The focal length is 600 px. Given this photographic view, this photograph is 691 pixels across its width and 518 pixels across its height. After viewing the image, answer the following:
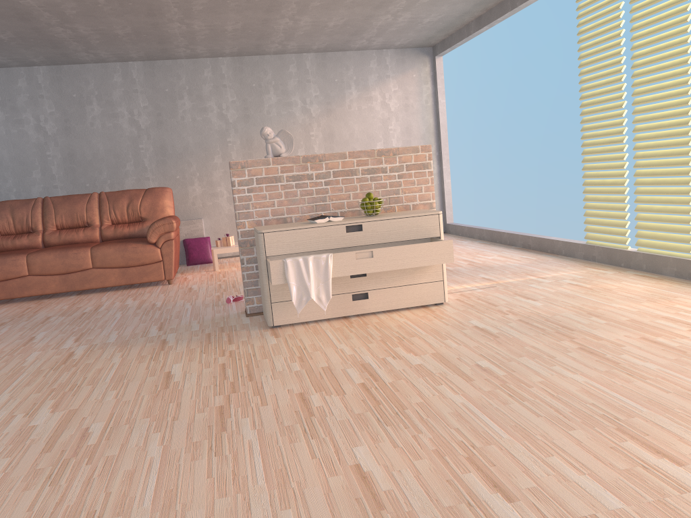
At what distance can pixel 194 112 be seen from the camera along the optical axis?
7344 mm

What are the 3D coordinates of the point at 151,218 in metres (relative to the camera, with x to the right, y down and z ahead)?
(-2.06, -0.43, 6.37)

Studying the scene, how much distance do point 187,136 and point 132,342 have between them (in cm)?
425

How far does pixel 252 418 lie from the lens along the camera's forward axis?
7.55 feet

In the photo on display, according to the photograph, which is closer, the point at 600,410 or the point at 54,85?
the point at 600,410

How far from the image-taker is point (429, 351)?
2.94 m

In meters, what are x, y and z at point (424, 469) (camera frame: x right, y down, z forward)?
(0.24, 0.63, 1.79)

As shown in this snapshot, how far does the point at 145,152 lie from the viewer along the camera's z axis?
286 inches

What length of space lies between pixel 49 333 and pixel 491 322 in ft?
9.76

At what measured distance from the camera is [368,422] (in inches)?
85.2

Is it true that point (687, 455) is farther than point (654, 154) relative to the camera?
No

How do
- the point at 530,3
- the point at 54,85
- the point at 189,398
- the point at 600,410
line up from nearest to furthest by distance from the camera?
the point at 600,410, the point at 189,398, the point at 530,3, the point at 54,85

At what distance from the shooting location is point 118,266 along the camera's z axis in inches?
224

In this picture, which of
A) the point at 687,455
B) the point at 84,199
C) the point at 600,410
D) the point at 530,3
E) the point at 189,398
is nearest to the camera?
the point at 687,455

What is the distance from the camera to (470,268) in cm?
523

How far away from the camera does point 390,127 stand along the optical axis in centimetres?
788

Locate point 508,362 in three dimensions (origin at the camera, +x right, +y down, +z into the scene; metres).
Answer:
(0.73, 0.46, 2.68)

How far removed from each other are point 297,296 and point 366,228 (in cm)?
63

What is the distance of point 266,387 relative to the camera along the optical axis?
2.64 m

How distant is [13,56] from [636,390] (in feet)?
22.1

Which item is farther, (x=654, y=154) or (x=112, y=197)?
(x=112, y=197)

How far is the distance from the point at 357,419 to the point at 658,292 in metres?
2.47

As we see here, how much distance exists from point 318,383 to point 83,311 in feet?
9.76
